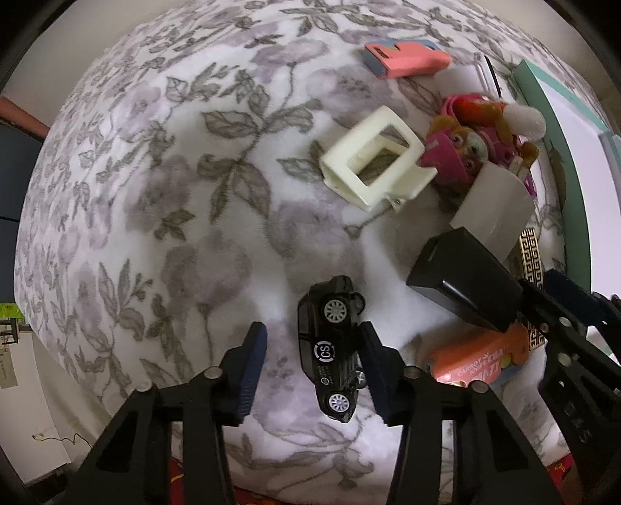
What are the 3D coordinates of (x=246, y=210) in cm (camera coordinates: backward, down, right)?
(-13.8, -3.4, -3.8)

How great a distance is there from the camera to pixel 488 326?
9.2 cm

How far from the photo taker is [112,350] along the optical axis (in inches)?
5.78

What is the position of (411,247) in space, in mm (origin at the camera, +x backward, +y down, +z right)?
(-127, -11, 58)

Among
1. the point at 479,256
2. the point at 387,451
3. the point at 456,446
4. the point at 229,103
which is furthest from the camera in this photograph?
the point at 229,103

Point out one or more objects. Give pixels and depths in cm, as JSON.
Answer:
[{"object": "toy car", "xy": [330, 350], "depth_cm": 10.1}, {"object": "floral bed cover", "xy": [155, 194], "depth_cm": 14.8}]

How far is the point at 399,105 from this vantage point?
131 mm

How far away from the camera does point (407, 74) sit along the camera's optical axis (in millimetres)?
126

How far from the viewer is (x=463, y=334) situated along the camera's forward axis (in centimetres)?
11.9

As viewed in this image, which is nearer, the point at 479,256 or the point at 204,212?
the point at 479,256

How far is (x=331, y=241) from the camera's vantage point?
0.132 meters

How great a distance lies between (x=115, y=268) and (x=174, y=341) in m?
0.085

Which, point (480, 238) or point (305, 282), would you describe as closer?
point (480, 238)

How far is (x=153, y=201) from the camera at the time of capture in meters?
0.148

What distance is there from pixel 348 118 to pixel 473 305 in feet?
0.437

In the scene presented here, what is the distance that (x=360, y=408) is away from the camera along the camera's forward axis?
12.3 cm

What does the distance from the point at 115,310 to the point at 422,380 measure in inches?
8.46

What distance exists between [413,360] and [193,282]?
143 millimetres
